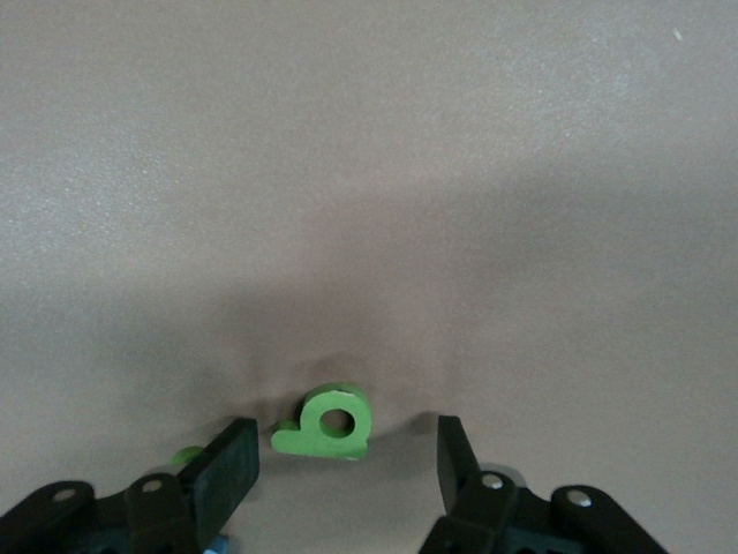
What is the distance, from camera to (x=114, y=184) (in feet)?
0.457

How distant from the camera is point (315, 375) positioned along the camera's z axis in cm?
15.2

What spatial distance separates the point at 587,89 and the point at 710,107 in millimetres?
42

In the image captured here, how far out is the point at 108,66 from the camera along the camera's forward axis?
5.28 inches

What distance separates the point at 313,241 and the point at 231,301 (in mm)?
33

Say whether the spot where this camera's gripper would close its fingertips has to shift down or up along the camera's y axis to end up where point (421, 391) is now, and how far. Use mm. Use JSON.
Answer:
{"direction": "up", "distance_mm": 24}

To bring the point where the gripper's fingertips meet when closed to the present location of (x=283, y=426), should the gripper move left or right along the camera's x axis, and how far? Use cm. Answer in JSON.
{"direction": "left", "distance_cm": 2.0}

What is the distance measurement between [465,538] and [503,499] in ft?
0.080

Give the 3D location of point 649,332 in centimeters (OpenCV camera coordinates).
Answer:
(9.7, 1.8, 15.6)

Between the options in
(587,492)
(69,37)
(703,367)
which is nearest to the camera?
(587,492)

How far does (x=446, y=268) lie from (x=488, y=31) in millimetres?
75

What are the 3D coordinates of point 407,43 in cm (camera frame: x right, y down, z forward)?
(1.1, -7.4, 13.7)

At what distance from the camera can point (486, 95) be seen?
0.462 feet

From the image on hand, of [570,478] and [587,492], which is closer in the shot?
[587,492]

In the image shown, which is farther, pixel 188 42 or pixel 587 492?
pixel 188 42

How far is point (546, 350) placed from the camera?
0.508 ft

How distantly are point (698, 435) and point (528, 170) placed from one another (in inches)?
4.61

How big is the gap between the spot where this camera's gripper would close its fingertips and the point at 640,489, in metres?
0.111

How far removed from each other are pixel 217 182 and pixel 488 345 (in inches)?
4.10

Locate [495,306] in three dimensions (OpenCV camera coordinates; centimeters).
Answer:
(4.2, 0.8, 15.2)

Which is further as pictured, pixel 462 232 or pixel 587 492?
pixel 462 232

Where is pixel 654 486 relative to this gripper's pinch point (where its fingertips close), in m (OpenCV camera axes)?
(0.115, 0.014, 0.001)

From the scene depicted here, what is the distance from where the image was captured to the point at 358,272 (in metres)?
0.147

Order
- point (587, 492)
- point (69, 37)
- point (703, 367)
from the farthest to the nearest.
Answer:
1. point (703, 367)
2. point (69, 37)
3. point (587, 492)

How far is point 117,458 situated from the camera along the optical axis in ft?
0.502

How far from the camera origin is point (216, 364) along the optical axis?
150 millimetres

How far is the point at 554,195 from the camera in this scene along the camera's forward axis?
147 mm
